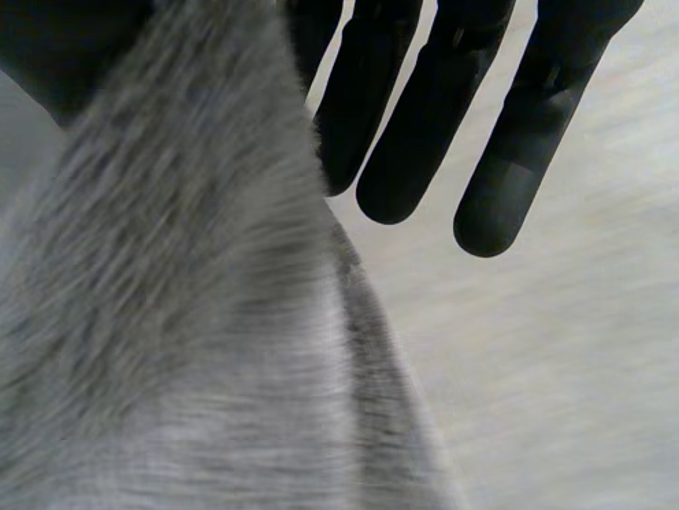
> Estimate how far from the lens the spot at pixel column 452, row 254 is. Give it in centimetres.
57.7 centimetres, roughly.
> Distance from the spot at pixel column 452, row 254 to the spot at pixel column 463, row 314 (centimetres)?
Roughly 6.4 centimetres.
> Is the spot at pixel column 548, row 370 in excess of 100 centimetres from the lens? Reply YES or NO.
NO
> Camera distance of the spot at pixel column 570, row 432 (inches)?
Around 21.4 inches.
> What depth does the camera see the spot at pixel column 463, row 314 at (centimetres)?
Around 57.3 centimetres.
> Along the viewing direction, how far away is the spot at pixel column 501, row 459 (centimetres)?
55.2 centimetres or so.
